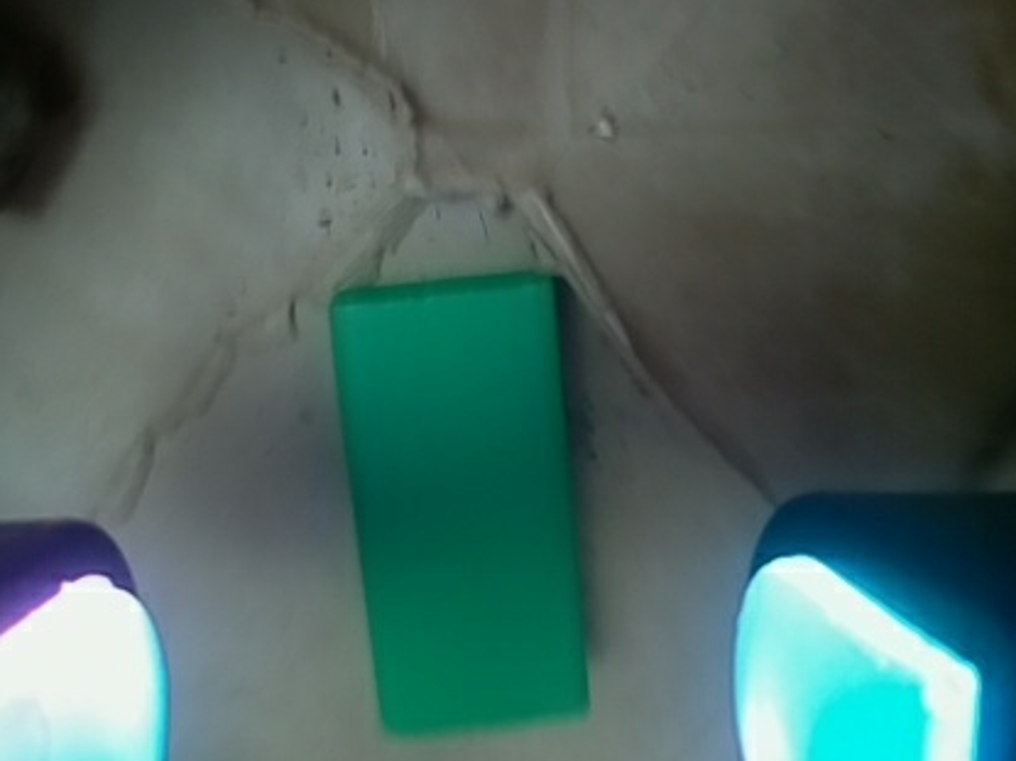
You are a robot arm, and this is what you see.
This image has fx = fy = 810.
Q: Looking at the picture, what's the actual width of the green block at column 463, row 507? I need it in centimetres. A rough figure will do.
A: around 3 centimetres
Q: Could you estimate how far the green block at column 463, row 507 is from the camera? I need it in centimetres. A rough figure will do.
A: around 10 centimetres
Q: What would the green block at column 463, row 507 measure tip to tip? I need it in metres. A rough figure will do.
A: around 0.06 metres
